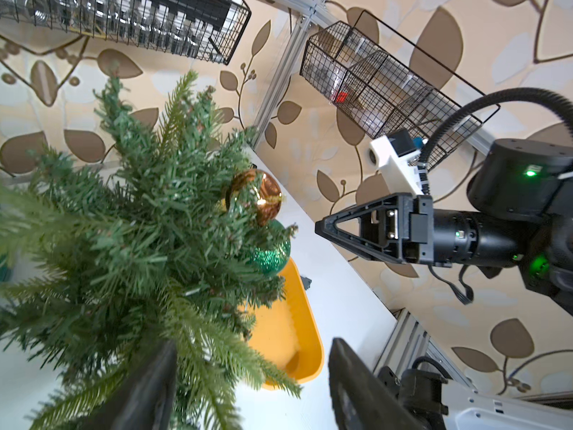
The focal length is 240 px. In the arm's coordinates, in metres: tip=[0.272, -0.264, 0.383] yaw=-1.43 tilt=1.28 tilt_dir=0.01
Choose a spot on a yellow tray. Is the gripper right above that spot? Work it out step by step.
Yellow tray: pixel (286, 339)
Going straight down, the gripper lands at: (203, 391)
Error right in the picture ~ 0.232 m
Error up in the picture ~ 0.148 m
Picture right, in the arm's axes = (cos(yaw), sin(yaw)) = (cos(-1.43), sin(-1.43)) = (0.140, -0.990)
Picture up, in the arm's axes = (-sin(yaw), cos(yaw)) = (0.990, 0.140)
Move = error right * picture right + error up * picture up = 0.232 * (0.140, -0.990) + 0.148 * (0.990, 0.140) = (0.179, -0.209) m
Goal = tip + move = (0.272, -0.264) + (0.179, -0.209) = (0.451, -0.473) m
Length of the move = sqrt(0.179**2 + (-0.209)**2) = 0.275 m
Lined up (within 0.02 m)? 0.275 >= 0.02, so no
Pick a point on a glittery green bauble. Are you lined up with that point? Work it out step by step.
Glittery green bauble: pixel (269, 258)
Going straight down, the gripper lands at: (203, 391)
Error right in the picture ~ 0.037 m
Error up in the picture ~ 0.084 m
Picture right, in the arm's axes = (cos(yaw), sin(yaw)) = (cos(-1.43), sin(-1.43)) = (0.140, -0.990)
Picture up, in the arm's axes = (-sin(yaw), cos(yaw)) = (0.990, 0.140)
Move = error right * picture right + error up * picture up = 0.037 * (0.140, -0.990) + 0.084 * (0.990, 0.140) = (0.088, -0.025) m
Goal = tip + move = (0.272, -0.264) + (0.088, -0.025) = (0.360, -0.289) m
Length of the move = sqrt(0.088**2 + (-0.025)**2) = 0.091 m
Lined up (within 0.02 m)? 0.091 >= 0.02, so no
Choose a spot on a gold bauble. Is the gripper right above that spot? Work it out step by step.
Gold bauble: pixel (269, 196)
Going straight down, the gripper lands at: (203, 391)
Error right in the picture ~ 0.020 m
Error up in the picture ~ 0.111 m
Picture right, in the arm's axes = (cos(yaw), sin(yaw)) = (cos(-1.43), sin(-1.43)) = (0.140, -0.990)
Picture up, in the arm's axes = (-sin(yaw), cos(yaw)) = (0.990, 0.140)
Move = error right * picture right + error up * picture up = 0.020 * (0.140, -0.990) + 0.111 * (0.990, 0.140) = (0.113, -0.004) m
Goal = tip + move = (0.272, -0.264) + (0.113, -0.004) = (0.385, -0.268) m
Length of the move = sqrt(0.113**2 + (-0.004)**2) = 0.113 m
Lined up (within 0.02 m)? 0.113 >= 0.02, so no
